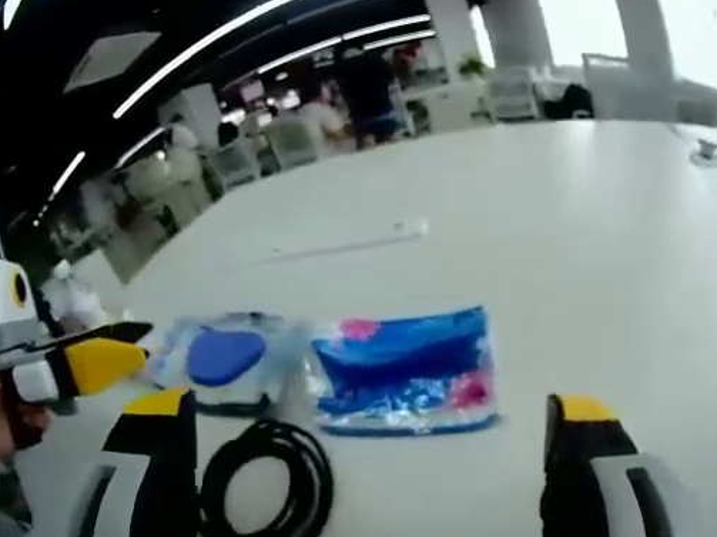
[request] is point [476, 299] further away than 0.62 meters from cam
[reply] No.
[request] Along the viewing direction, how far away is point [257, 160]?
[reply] Approximately 2.779 meters.
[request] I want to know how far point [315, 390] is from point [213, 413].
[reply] Approximately 0.117 meters.
